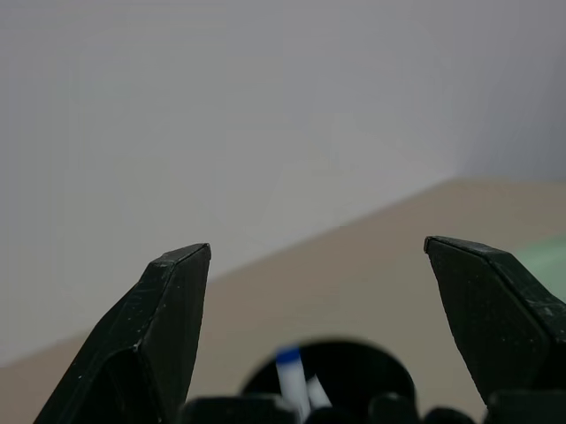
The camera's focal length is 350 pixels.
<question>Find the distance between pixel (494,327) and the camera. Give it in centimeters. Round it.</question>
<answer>Around 7 centimeters</answer>
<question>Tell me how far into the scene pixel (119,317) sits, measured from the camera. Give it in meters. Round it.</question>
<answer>Around 0.06 meters</answer>
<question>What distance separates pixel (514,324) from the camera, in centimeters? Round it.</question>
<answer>Around 7 centimeters</answer>
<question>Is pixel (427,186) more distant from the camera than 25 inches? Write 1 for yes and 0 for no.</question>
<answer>1</answer>
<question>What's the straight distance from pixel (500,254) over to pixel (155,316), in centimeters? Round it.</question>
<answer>Around 7 centimeters</answer>
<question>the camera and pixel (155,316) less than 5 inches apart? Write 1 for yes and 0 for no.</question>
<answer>1</answer>
